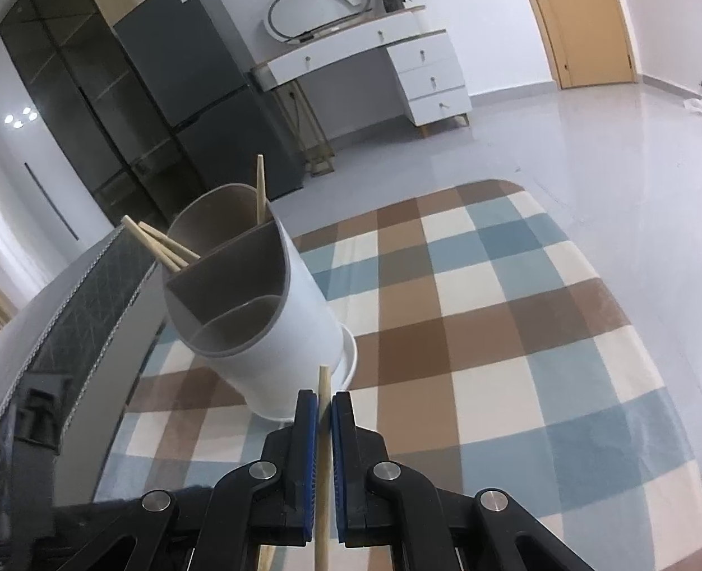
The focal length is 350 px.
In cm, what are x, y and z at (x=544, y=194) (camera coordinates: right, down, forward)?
(65.3, -31.5, 100.9)

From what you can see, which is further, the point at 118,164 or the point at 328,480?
the point at 118,164

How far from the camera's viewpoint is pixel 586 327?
24.1 cm

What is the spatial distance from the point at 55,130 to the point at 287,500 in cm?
258.9

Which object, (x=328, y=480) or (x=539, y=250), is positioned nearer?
(x=328, y=480)

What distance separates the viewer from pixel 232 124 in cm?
157.0

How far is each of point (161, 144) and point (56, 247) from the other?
4.414 feet

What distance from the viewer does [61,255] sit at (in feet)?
6.70

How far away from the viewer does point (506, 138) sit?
4.758ft

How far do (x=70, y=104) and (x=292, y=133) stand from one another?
1486 mm

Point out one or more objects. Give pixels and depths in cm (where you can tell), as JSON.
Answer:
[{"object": "holder", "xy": [260, 310], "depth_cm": 23.3}, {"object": "soft plaid cloth", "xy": [512, 344], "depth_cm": 26.2}, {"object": "single chopstick", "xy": [323, 484]}]

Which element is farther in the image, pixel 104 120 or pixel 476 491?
pixel 104 120

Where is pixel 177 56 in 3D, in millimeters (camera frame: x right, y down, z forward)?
(-833, -1176, 1295)

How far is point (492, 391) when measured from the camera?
239mm

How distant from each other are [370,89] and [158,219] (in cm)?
160.7

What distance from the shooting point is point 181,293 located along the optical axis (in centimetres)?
25.8

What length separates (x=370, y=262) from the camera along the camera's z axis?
425 mm

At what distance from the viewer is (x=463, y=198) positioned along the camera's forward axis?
462mm
